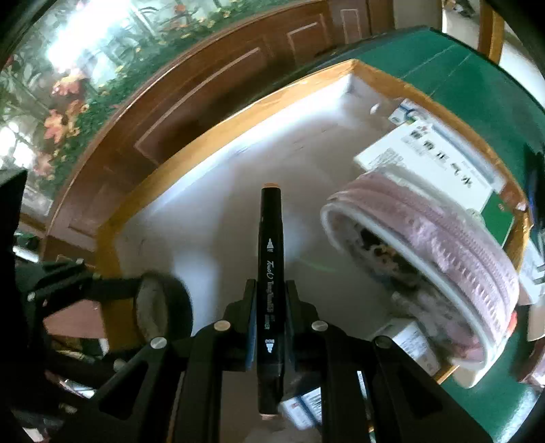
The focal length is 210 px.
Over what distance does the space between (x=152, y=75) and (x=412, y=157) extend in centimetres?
85.5

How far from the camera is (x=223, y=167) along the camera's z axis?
0.184 metres

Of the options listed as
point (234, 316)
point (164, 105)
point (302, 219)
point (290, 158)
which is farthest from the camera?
point (164, 105)

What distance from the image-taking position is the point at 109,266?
0.152 m

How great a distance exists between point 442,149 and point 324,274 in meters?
0.113

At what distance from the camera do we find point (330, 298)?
12.0 cm

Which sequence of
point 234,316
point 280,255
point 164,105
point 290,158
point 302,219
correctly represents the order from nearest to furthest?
point 234,316
point 280,255
point 302,219
point 290,158
point 164,105

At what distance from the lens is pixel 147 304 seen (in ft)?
0.425

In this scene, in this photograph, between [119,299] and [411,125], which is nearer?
[411,125]

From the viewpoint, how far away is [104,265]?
0.147 metres

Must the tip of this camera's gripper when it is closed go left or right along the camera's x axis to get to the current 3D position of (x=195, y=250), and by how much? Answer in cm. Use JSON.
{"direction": "left", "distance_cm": 6.2}

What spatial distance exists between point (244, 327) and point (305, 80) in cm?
19.0

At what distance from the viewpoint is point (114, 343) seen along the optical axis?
11.2 cm

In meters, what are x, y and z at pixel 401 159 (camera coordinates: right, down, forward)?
(0.073, -0.040, 0.096)

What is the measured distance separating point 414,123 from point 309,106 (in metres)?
0.105

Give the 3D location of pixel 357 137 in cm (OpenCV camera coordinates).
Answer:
(7.5, -8.0, 15.7)

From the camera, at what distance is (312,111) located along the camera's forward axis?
0.583ft

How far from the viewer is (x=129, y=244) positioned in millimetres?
184

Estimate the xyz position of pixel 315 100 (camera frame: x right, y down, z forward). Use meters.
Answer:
(0.044, -0.127, 0.173)

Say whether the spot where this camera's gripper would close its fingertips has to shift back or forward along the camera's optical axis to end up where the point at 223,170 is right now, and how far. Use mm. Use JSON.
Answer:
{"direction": "forward", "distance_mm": 54}

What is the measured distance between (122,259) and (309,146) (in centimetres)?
20.6

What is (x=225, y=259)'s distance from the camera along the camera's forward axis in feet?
0.497

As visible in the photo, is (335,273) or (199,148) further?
(199,148)

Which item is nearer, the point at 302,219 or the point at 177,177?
the point at 302,219

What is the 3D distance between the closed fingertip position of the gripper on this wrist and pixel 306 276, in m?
0.023

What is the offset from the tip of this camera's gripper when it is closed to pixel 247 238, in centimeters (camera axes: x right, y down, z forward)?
(-1.8, -3.1, 2.3)
